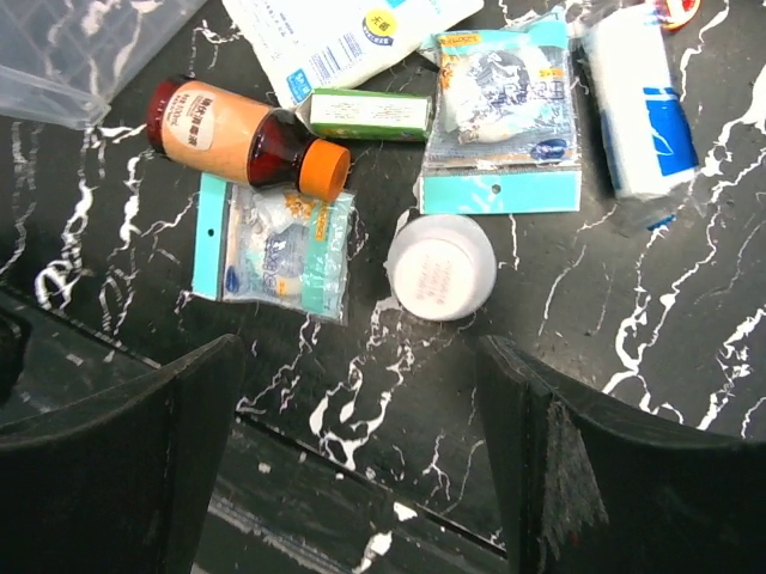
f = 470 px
1. If the arm swaps the places of the brown bottle @ column 248, row 142 and the white bottle @ column 443, row 263, which way does the brown bottle @ column 248, row 142 travel in the image, left or right?
(a) left
(b) right
b
2. If the arm on the image's left takes whichever of the two is further left, which does it take, the brown bottle @ column 248, row 142 or the white bottle @ column 443, row 263?
(a) the brown bottle
(b) the white bottle
a
3. With pixel rows counted downward from the top edge, which has the smaller row number, the white bottle @ column 443, row 263 or the brown bottle @ column 248, row 142?
(a) the white bottle
(b) the brown bottle
b
